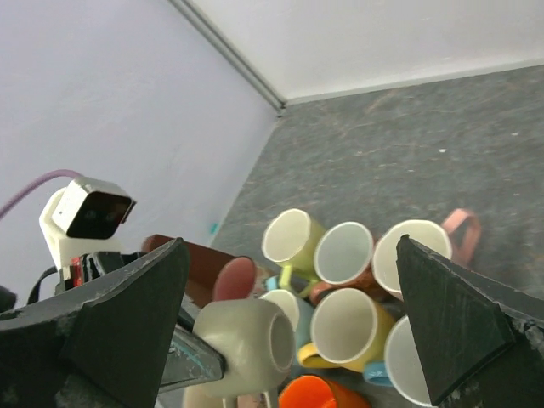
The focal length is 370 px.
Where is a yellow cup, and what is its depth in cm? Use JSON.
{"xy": [351, 325], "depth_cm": 39.8}
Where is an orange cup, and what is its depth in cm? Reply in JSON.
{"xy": [311, 391], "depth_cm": 40.7}
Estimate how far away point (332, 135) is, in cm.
75.2
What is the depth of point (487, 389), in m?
0.080
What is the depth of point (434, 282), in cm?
10.8
